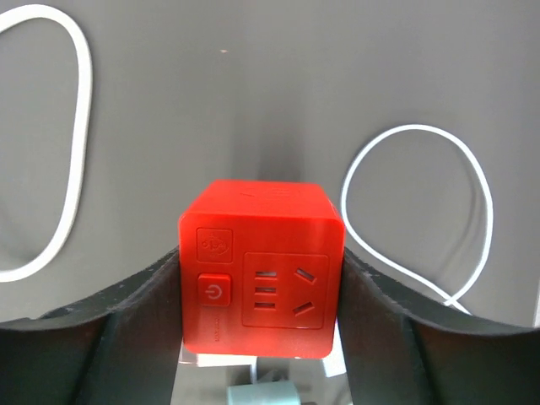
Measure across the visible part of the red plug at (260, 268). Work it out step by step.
Real span ~ 5.7 cm
Opposite edges: (180, 265), (340, 272)
Apparent span = sqrt((340 - 180)**2 + (272 - 265)**2) = 160 px
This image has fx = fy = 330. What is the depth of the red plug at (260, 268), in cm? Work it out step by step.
Distance = focal length * real span / apparent span = 330 * 5.7 / 160 = 11.8 cm
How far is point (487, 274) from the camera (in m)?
0.229
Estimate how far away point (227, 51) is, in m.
0.201
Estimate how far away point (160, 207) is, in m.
0.207
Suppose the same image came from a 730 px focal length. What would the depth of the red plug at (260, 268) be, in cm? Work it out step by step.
Distance = focal length * real span / apparent span = 730 * 5.7 / 160 = 26.0 cm
